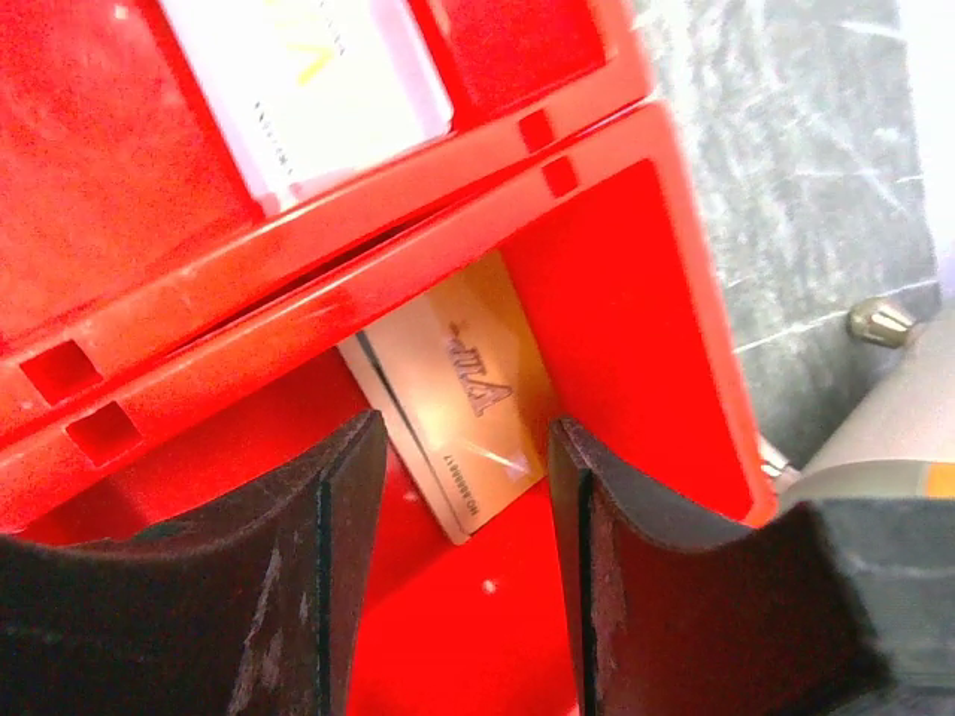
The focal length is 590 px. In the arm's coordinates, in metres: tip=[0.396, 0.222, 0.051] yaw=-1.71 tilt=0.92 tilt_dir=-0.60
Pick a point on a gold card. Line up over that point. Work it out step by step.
Gold card: at (463, 391)
Going straight down, the gripper lands at: (413, 397)
Error right in the image ~ 0.018 m
Error up in the image ~ 0.002 m
Image right, in the arm's axes = (cos(yaw), sin(yaw)) = (cos(-1.71), sin(-1.71)) = (-0.139, -0.990)
Image up, in the arm's axes = (-sin(yaw), cos(yaw)) = (0.990, -0.139)
Move = error right * image right + error up * image up = 0.018 * (-0.139, -0.990) + 0.002 * (0.990, -0.139) = (-0.001, -0.018) m
Goal = tip + move = (0.396, 0.222) + (-0.001, -0.018) = (0.395, 0.204) m
Length of the move = sqrt((-0.001)**2 + (-0.018)**2) = 0.018 m
Already lined up (within 0.02 m)? 0.018 < 0.02, so yes
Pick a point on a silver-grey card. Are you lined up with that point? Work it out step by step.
Silver-grey card: at (306, 75)
Going straight down, the gripper lands at: (413, 397)
Error right in the image ~ -0.035 m
Error up in the image ~ 0.086 m
Image right, in the arm's axes = (cos(yaw), sin(yaw)) = (cos(-1.71), sin(-1.71)) = (-0.139, -0.990)
Image up, in the arm's axes = (-sin(yaw), cos(yaw)) = (0.990, -0.139)
Move = error right * image right + error up * image up = -0.035 * (-0.139, -0.990) + 0.086 * (0.990, -0.139) = (0.090, 0.023) m
Goal = tip + move = (0.396, 0.222) + (0.090, 0.023) = (0.486, 0.245) m
Length of the move = sqrt(0.090**2 + 0.023**2) = 0.093 m
Lined up (within 0.02 m)? 0.093 >= 0.02, so no
